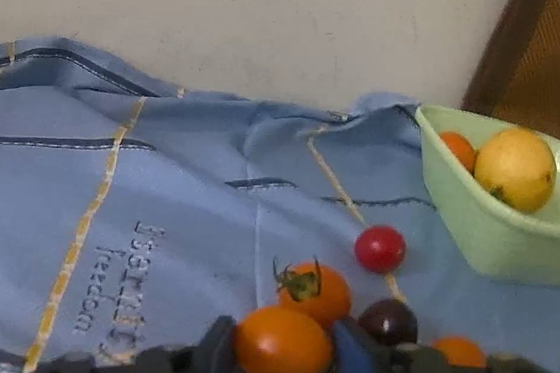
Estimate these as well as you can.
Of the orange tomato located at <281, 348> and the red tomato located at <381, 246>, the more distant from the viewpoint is the red tomato.
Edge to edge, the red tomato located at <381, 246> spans 2.6 cm.
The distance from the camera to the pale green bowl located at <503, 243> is 22.8 cm.
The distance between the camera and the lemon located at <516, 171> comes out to 27.5 cm.
